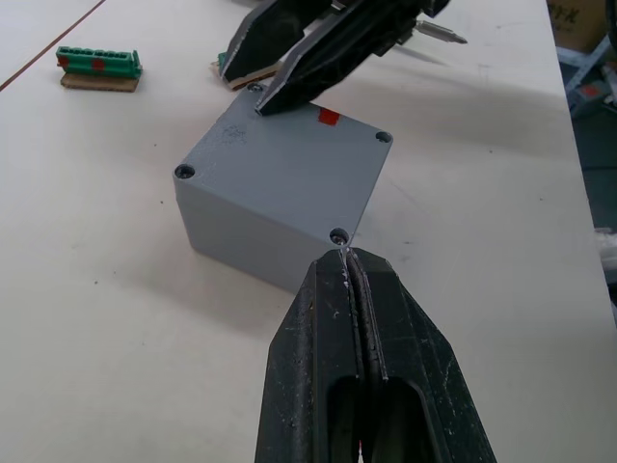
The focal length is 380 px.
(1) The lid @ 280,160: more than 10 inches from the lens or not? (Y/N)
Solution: N
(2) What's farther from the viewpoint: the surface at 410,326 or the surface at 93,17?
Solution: The surface at 93,17
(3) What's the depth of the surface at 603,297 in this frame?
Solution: Approximately 8.3 inches
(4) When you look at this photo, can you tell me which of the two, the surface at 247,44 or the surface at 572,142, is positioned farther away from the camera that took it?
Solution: The surface at 572,142
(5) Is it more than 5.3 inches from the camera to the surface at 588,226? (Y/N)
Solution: Y
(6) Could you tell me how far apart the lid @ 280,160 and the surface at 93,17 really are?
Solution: Approximately 9.7 inches
